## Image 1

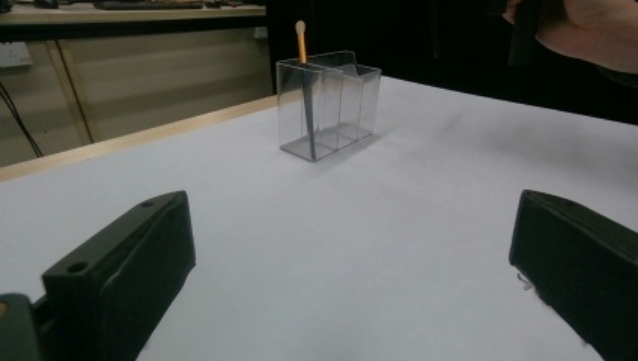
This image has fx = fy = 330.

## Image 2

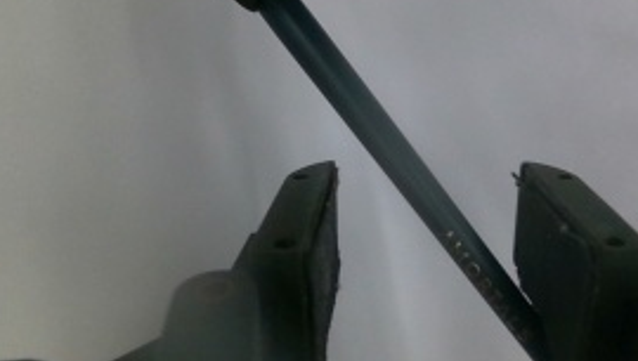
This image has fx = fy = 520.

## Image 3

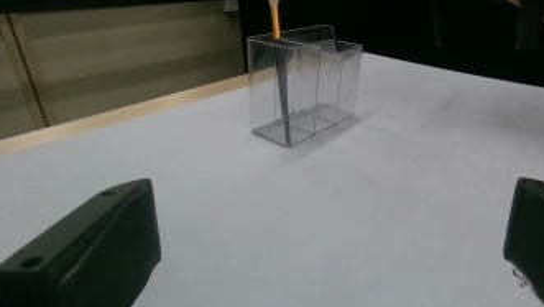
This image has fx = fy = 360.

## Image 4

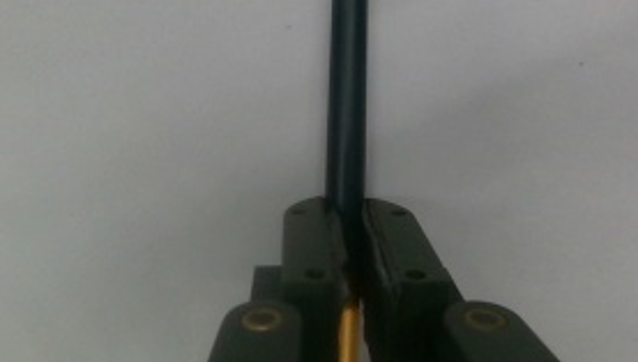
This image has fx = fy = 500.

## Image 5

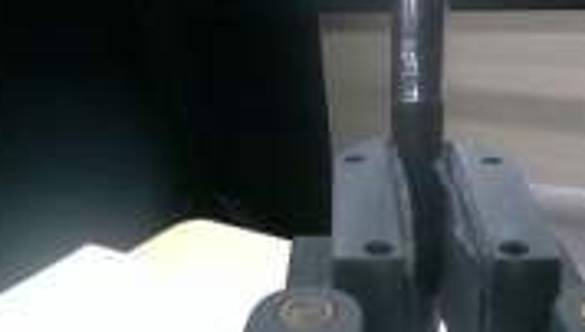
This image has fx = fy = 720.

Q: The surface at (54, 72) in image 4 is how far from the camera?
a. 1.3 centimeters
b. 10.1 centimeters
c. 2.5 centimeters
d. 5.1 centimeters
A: b
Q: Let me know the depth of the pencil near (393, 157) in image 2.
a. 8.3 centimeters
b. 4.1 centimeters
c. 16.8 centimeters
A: a
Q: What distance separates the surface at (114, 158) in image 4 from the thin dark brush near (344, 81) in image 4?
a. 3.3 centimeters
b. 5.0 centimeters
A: b
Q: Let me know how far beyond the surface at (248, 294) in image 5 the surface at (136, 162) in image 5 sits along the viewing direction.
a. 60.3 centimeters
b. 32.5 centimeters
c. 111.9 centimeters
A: c
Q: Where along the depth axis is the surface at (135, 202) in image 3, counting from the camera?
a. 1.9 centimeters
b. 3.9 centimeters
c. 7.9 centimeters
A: c
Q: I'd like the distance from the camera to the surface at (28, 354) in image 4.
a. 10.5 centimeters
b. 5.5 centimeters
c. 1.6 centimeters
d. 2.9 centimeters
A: a
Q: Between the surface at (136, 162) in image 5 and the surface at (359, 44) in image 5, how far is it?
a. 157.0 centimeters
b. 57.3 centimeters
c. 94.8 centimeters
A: b
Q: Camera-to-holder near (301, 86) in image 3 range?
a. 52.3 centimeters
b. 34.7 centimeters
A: b
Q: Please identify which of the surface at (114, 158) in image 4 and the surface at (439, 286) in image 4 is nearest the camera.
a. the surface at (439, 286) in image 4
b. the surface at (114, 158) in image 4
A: a
